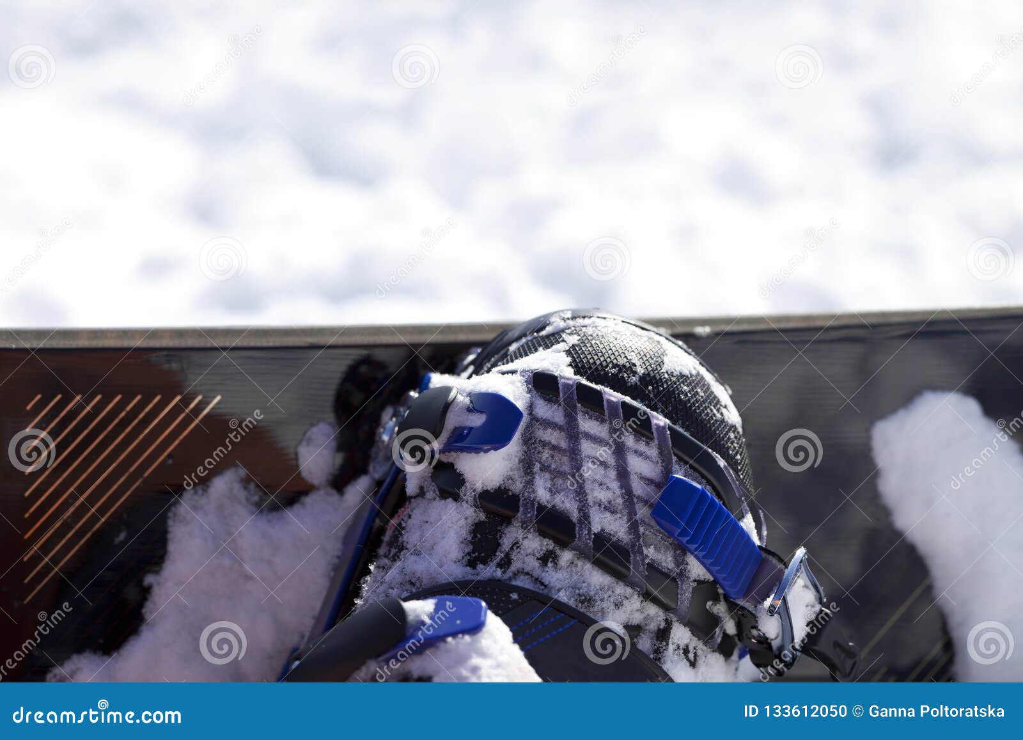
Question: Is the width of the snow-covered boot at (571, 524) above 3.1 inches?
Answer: yes

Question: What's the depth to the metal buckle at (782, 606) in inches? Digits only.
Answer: 15.4

